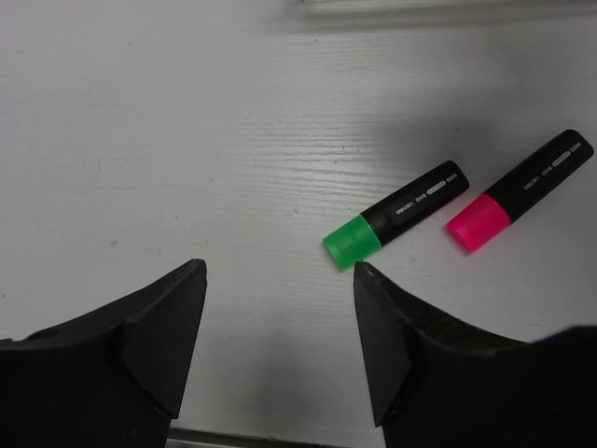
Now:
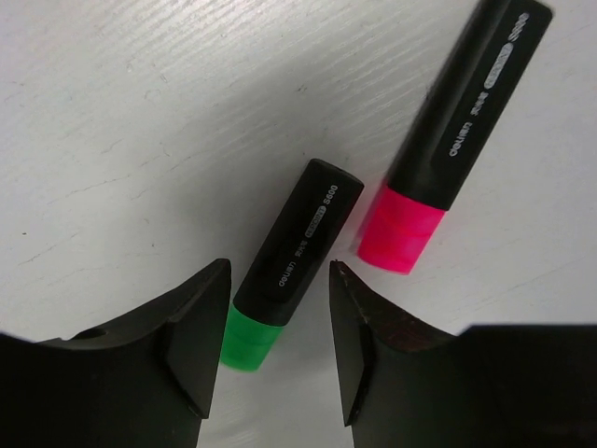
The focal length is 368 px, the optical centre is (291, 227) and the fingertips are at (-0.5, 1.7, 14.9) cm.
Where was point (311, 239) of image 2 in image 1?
[429, 196]
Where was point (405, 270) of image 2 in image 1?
[472, 250]
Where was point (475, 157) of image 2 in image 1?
[538, 199]
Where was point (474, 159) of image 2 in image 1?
[537, 200]
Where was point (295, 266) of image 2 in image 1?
[412, 206]
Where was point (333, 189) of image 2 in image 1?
[454, 175]
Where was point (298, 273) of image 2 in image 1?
[411, 211]
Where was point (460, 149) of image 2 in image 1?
[530, 188]
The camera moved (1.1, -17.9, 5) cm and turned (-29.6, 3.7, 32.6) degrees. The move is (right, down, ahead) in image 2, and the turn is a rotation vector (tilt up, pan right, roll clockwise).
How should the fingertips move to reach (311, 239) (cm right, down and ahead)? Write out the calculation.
In image 1: (429, 196)
Lens distortion: small
With the camera's turn undone = (429, 196) rotated by (29.6, -3.7, -32.6) degrees = (326, -99)
Shift in y = -99 - 239 = -338 px
Pixels from centre = -99 - 227 = -326 px
Depth = (focal length × move down - pixels from centre × move ahead) / shift = (368 × (-17.9) - (-326) × 5) / (-338) = (-6587.2 - (-1630)) / (-338) = -4957.2 / (-338) = 14.7 cm
Right of the camera = (x - centre x) × depth / focal length = (311 - 291) × 14.7 / 368 = 0.8 cm
Down from the camera = (y - centre y) × depth / focal length = (239 - 227) × 14.7 / 368 = 0.5 cm
Offset = (right, down, depth) - fingertips = (0.8, 0.5, 14.7) - (-0.5, 1.7, 14.9) = (1.3, -1.2, -0.2) cm
Between the fingers? maybe
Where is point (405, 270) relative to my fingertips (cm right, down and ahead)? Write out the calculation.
In image 1: (472, 250)
Lens distortion: small
With the camera's turn undone = (472, 250) rotated by (29.6, -3.7, -32.6) degrees = (397, -57)
Shift in y = -57 - 270 = -327 px
Pixels from centre = -57 - 227 = -284 px
Depth = (focal length × move down - pixels from centre × move ahead) / shift = (368 × (-17.9) - (-284) × 5) / (-327) = (-6587.2 - (-1420)) / (-327) = -5167.2 / (-327) = 15.8 cm
Right of the camera = (x - centre x) × depth / focal length = (405 - 291) × 15.8 / 368 = 4.9 cm
Down from the camera = (y - centre y) × depth / focal length = (270 - 227) × 15.8 / 368 = 1.8 cm
Offset = (right, down, depth) - fingertips = (4.9, 1.8, 15.8) - (-0.5, 1.7, 14.9) = (5.4, 0.1, 0.9) cm
Between the fingers? no
